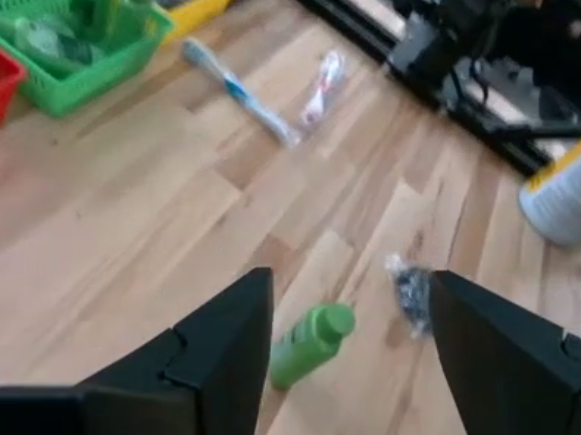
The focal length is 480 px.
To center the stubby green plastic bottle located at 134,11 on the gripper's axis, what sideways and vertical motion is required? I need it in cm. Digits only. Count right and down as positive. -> [-17, -8]
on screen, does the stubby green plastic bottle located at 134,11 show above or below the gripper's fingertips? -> above
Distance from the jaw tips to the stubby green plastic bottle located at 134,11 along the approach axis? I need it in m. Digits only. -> 0.37
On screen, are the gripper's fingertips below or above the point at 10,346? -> above
